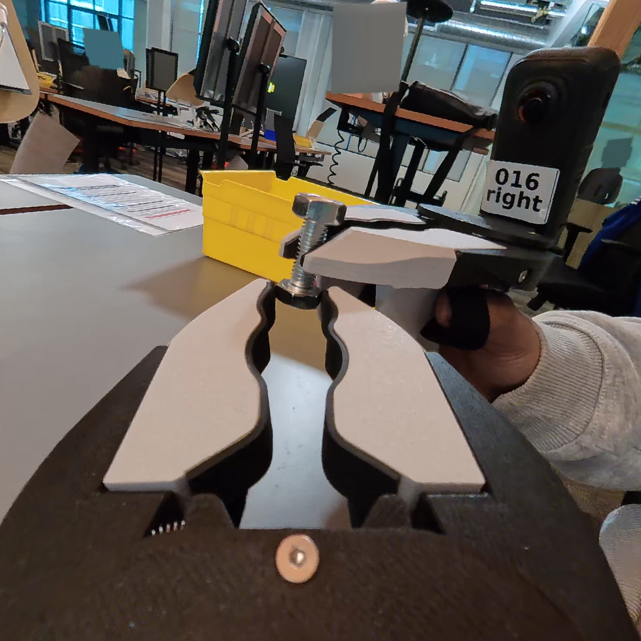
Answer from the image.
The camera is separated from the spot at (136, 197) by 625 millimeters.
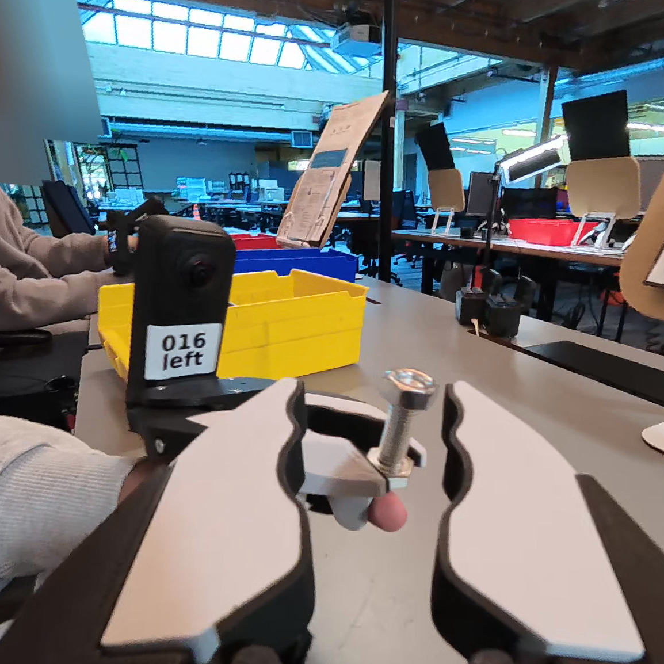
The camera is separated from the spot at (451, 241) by 2711 millimeters.
